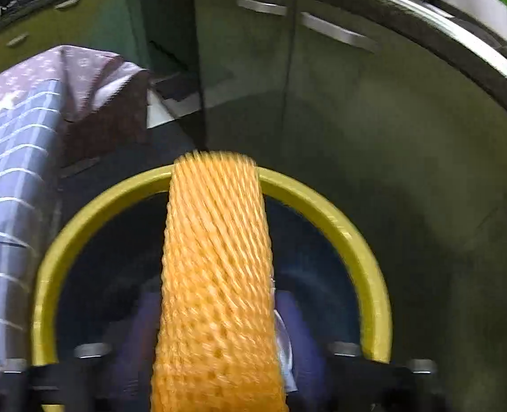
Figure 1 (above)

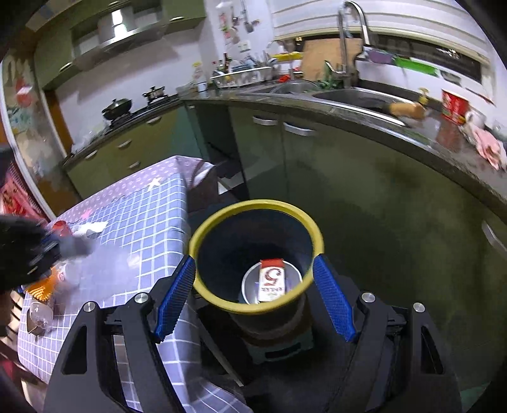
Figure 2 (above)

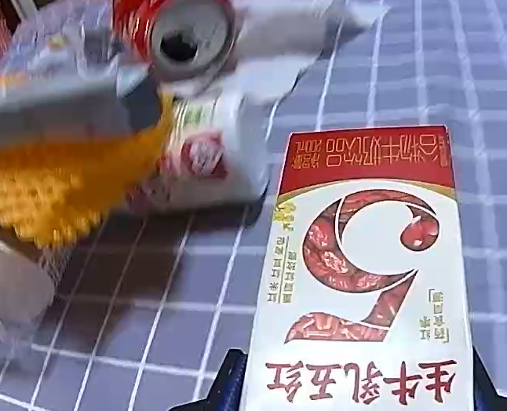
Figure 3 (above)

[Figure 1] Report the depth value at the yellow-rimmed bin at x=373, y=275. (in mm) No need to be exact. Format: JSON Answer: {"answer_mm": 168}
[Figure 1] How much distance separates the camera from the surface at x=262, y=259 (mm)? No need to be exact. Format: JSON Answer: {"answer_mm": 116}
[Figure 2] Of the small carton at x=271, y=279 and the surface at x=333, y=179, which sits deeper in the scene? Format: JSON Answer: {"answer": "surface at x=333, y=179"}
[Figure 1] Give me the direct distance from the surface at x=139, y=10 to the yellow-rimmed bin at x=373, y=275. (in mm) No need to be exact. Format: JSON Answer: {"answer_mm": 1424}
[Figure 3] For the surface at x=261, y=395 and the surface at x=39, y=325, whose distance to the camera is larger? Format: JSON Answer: {"answer": "surface at x=39, y=325"}
